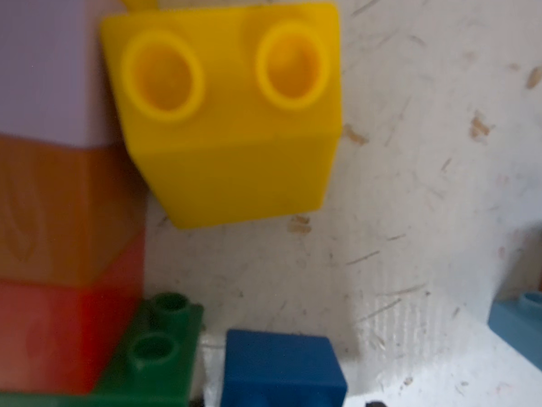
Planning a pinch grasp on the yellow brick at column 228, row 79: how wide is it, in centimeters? 3.2 cm
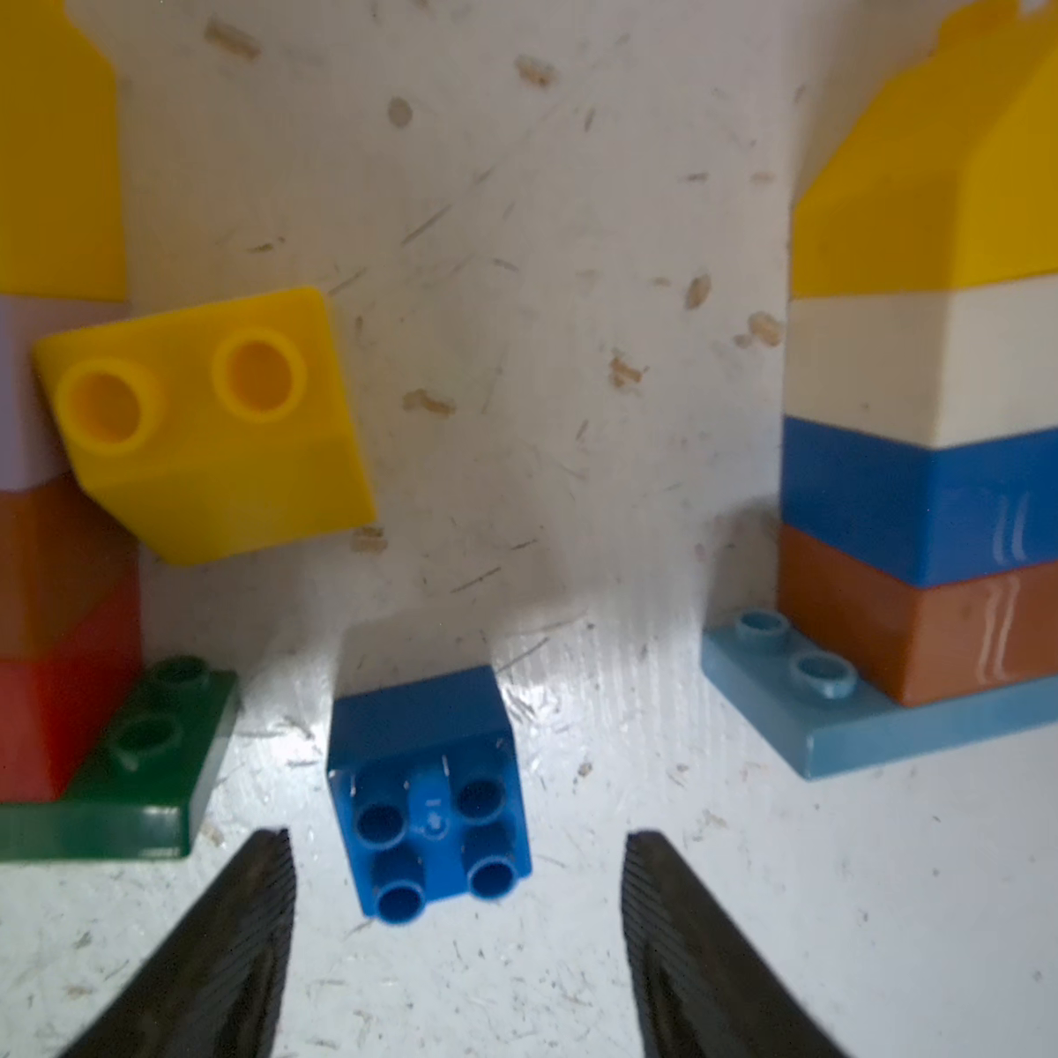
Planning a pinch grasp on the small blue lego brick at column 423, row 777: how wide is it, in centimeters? 2.7 cm
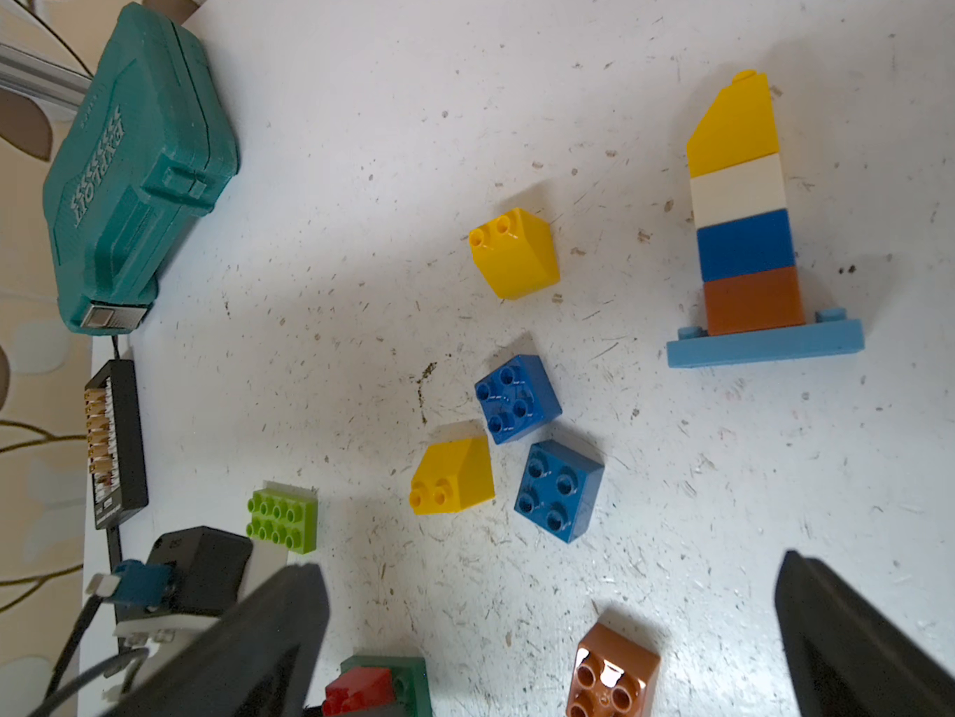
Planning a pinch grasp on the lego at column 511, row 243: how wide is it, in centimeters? 4.0 cm
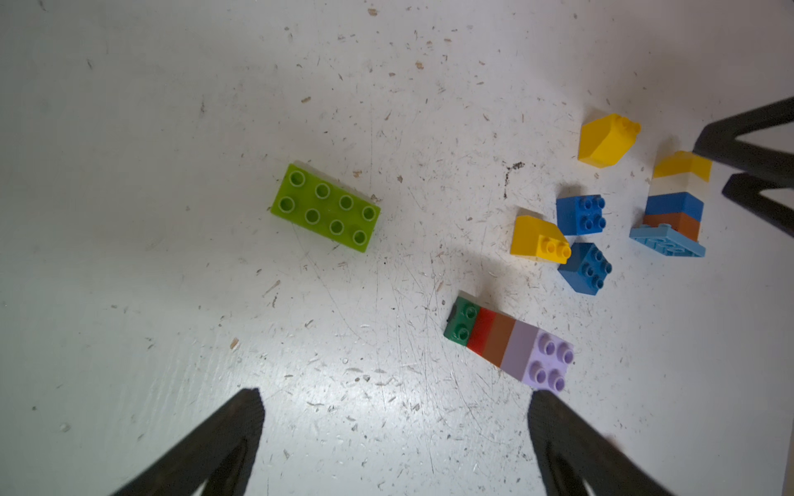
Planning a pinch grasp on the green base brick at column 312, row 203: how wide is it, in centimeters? 3.0 cm
